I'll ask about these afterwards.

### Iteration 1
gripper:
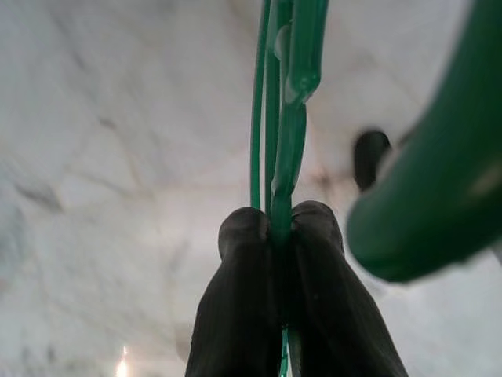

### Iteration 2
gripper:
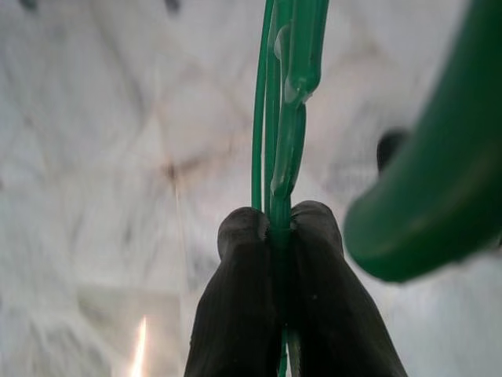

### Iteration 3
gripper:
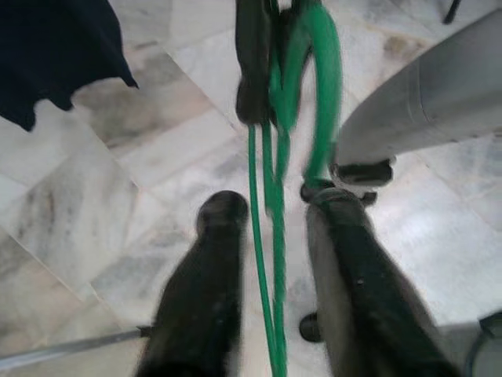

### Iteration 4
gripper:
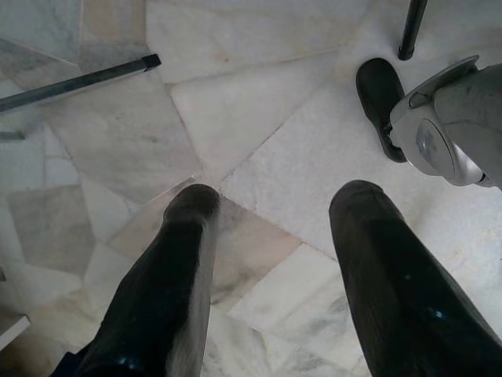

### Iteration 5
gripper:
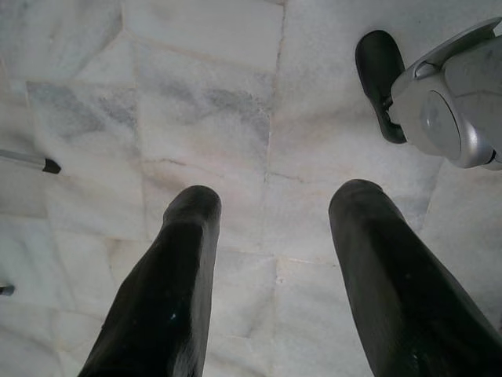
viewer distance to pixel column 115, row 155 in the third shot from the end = 846mm.
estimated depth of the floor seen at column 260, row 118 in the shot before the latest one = 608mm.
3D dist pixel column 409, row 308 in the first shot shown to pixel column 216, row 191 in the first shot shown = 469mm.
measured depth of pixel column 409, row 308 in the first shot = 649mm.
